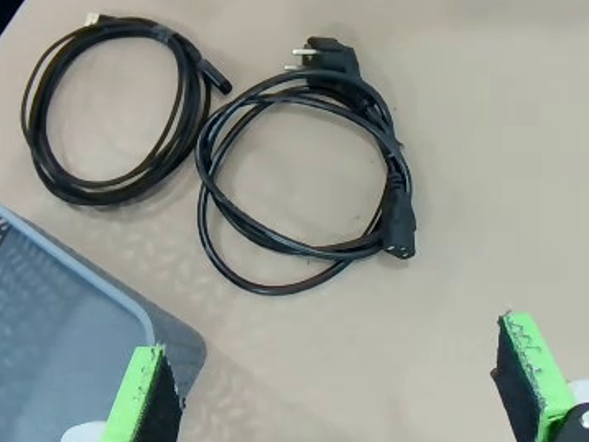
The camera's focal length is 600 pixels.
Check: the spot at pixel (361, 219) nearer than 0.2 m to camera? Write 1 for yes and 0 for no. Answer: 0
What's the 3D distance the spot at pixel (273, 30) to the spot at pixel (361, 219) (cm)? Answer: 17.5 cm
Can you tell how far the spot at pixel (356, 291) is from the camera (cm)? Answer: 41.6 cm
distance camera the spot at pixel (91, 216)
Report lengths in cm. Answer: 44.5 cm
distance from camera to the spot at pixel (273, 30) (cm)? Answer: 47.4 cm
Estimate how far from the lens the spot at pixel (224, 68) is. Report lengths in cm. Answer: 46.8 cm
